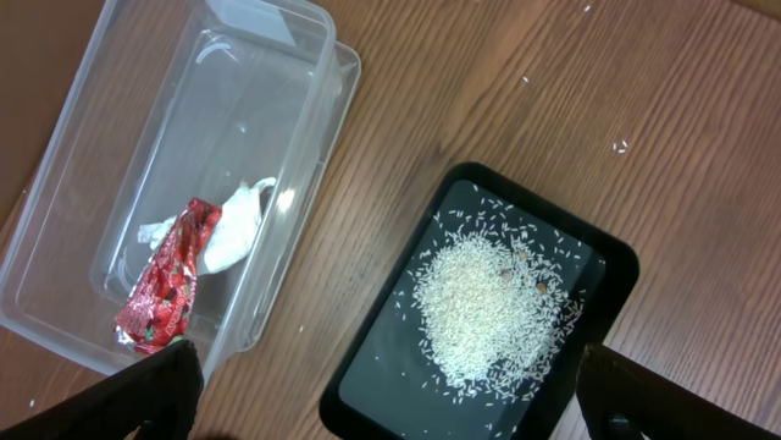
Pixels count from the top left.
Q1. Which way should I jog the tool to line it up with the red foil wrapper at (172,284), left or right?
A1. Left

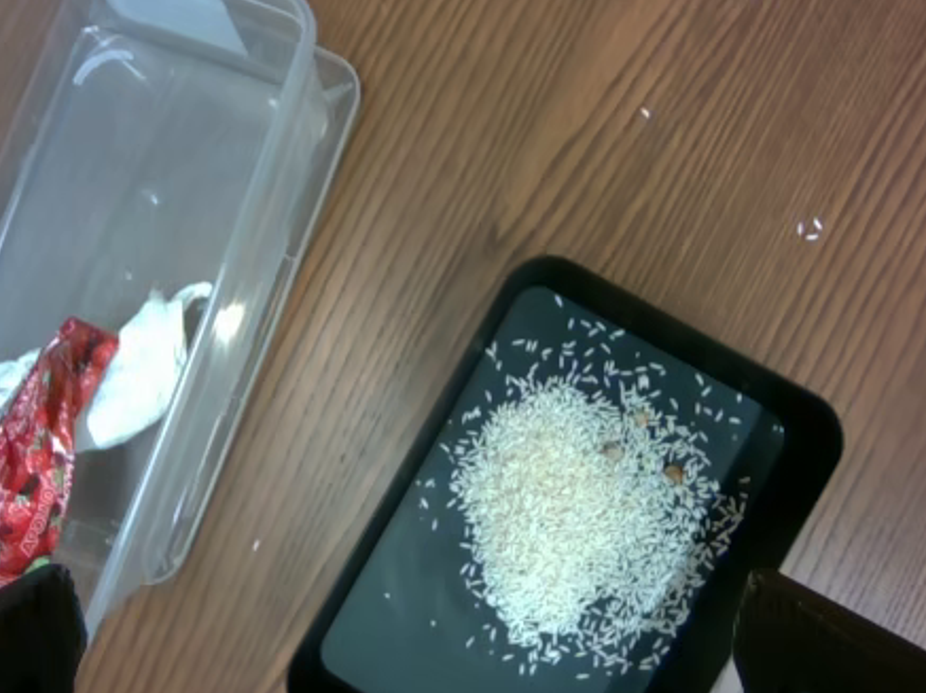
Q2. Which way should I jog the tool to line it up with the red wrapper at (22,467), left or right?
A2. Left

